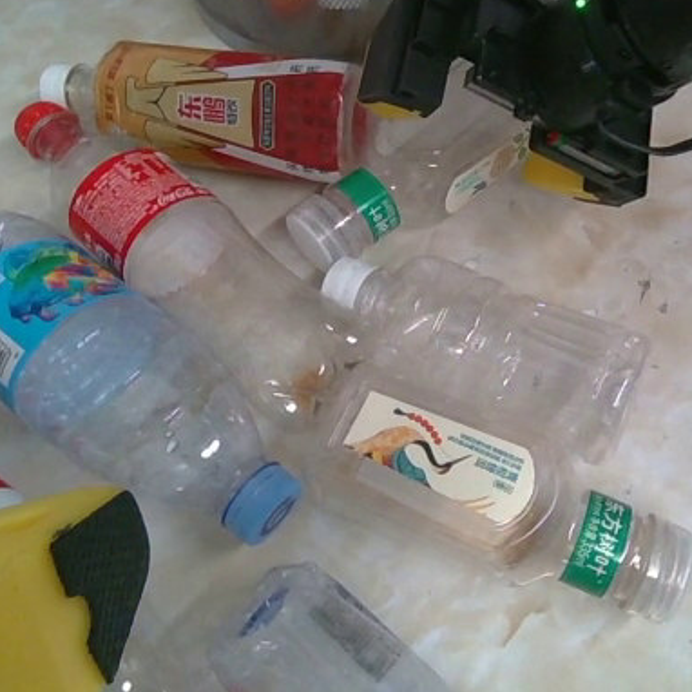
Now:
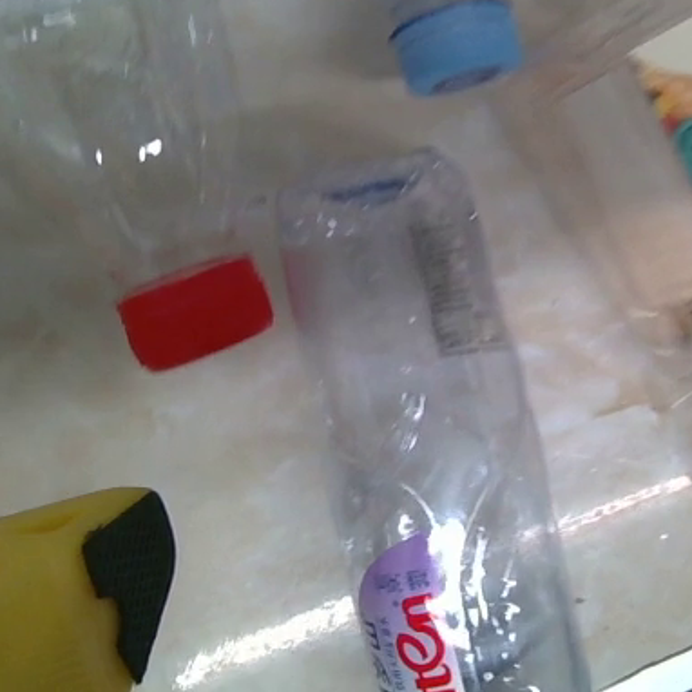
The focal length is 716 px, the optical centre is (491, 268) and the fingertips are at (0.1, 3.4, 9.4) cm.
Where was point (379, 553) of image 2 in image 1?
out of view
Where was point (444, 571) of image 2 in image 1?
out of view
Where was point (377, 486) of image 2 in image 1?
out of view
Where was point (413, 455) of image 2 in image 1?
out of view
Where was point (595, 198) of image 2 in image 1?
[411, 511]
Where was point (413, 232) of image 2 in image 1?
[313, 616]
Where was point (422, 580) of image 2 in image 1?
out of view
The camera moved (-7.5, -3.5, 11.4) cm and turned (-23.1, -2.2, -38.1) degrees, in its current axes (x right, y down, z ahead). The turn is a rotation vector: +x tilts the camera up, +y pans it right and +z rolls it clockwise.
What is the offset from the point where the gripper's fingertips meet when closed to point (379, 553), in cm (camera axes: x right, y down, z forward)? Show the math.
Same point in image 1: out of view, so can't triangulate
Estimated depth ≈ 16.4 cm
Right of the camera = (x - centre x) * depth / focal length = (379 - 491) * 16.4 / 716 = -2.6 cm
Down from the camera = (y - centre y) * depth / focal length = (553 - 268) * 16.4 / 716 = 6.5 cm
From the fingertips = (right, down, depth) - fingertips = (-2.6, 6.5, 16.4) - (0.1, 3.4, 9.4) = (-2.7, 3.1, 7.0) cm
Between the fingers? no
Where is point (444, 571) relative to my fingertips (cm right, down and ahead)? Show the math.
Same point in image 1: out of view, so can't triangulate
Estimated depth ≈ 16.3 cm
Right of the camera = (x - centre x) * depth / focal length = (444 - 491) * 16.3 / 716 = -1.1 cm
Down from the camera = (y - centre y) * depth / focal length = (571 - 268) * 16.3 / 716 = 6.9 cm
From the fingertips = (right, down, depth) - fingertips = (-1.1, 6.9, 16.3) - (0.1, 3.4, 9.4) = (-1.2, 3.5, 6.9) cm
Between the fingers? no
